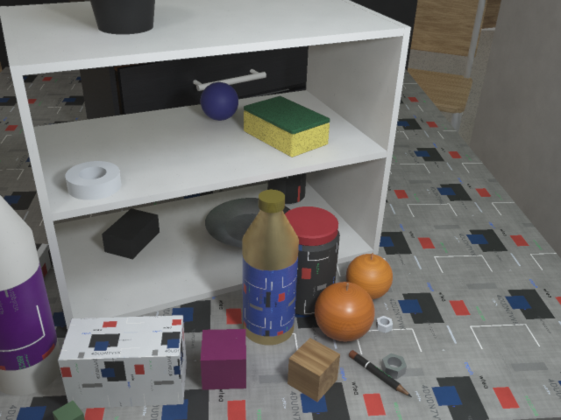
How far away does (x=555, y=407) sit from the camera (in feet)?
2.190

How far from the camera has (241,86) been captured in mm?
1130

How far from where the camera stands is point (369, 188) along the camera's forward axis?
0.877m

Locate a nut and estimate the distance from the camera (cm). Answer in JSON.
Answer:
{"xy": [396, 362], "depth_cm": 71.1}

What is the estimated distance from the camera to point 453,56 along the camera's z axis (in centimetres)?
450.5

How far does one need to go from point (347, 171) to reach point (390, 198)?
0.533 ft

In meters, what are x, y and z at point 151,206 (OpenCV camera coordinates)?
(-0.218, -0.005, 0.989)

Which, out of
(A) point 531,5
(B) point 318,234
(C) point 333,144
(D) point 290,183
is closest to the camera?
(B) point 318,234

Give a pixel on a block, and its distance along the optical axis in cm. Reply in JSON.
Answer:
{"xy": [223, 359], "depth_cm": 65.2}

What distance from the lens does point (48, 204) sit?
645 mm

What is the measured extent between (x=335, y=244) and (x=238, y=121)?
0.873ft

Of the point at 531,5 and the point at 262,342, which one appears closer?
the point at 262,342

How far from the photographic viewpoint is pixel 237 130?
0.856m

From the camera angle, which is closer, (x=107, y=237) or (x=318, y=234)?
(x=318, y=234)

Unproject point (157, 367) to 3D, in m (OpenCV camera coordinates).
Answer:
(-0.130, 0.166, 0.622)

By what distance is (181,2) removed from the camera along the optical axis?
806 mm

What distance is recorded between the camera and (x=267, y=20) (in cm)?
73.5

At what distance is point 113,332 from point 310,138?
35.5cm

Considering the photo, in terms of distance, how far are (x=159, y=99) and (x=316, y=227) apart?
46.0 centimetres
